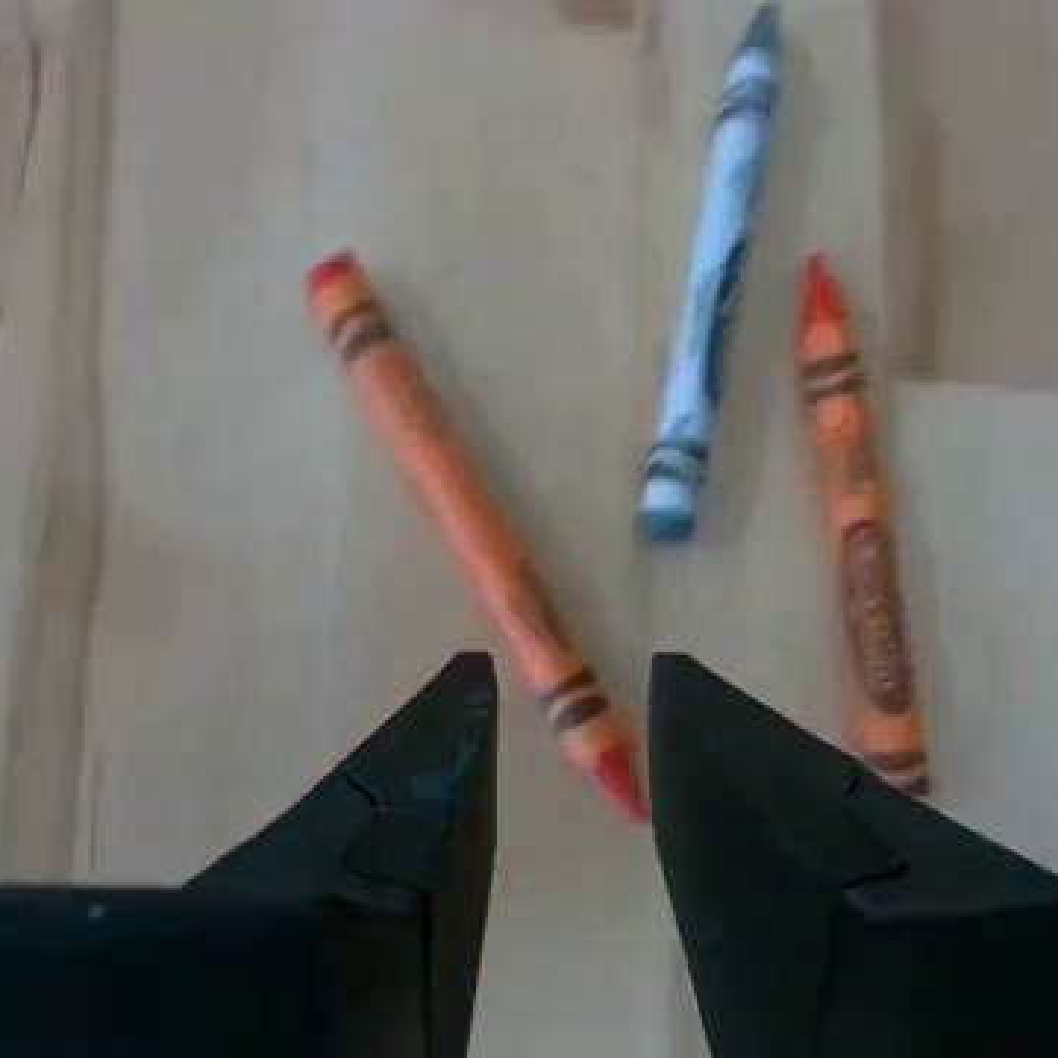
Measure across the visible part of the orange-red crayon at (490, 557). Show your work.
Actual span: about 9.4 cm
Edge pixels: (321, 262), (639, 818)
Apparent span = sqrt((639 - 321)^2 + (818 - 262)^2) = 641 px
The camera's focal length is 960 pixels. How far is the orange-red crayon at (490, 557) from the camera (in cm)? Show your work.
Depth = focal length * actual span / apparent span = 960 * 9.4 / 641 = 14.1 cm
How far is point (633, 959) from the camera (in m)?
0.14
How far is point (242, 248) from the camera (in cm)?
14.2
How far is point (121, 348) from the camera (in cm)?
13.7
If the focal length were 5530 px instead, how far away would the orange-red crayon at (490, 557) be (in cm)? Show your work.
Depth = focal length * actual span / apparent span = 5530 * 9.4 / 641 = 81.1 cm
